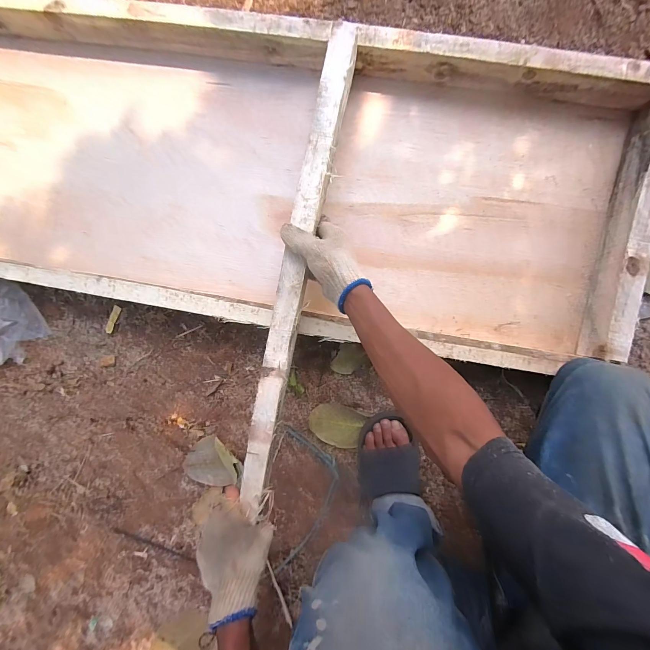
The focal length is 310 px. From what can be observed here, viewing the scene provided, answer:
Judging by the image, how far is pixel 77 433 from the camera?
2.031 feet

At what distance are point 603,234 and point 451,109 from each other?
0.33 meters

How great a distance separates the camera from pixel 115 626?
0.60 m

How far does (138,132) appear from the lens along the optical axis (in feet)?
1.84

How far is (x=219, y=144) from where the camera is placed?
0.55 m

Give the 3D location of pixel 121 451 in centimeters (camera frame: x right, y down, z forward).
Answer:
(-40.9, 25.5, 61.7)

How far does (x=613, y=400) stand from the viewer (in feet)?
1.25

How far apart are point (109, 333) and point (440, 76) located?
0.76 meters

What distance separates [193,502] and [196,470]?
63mm

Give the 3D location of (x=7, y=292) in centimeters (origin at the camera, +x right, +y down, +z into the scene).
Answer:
(-61.4, -6.3, 59.4)

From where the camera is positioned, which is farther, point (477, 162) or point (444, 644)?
point (477, 162)

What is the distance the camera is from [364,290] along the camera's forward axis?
0.39m

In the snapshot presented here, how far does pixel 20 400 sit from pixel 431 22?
104.8 cm

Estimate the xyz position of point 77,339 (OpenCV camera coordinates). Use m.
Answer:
(-0.495, 0.030, 0.615)

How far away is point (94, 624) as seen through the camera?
0.61 m

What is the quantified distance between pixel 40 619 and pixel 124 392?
1.638ft

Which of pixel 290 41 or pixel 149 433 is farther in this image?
pixel 149 433

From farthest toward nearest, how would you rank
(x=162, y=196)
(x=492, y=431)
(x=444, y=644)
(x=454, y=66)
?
(x=162, y=196)
(x=454, y=66)
(x=492, y=431)
(x=444, y=644)

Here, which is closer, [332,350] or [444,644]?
[444,644]

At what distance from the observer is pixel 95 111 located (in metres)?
0.56

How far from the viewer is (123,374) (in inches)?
24.04

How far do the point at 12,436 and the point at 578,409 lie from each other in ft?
3.29

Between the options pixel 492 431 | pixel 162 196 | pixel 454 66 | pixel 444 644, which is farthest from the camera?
pixel 162 196
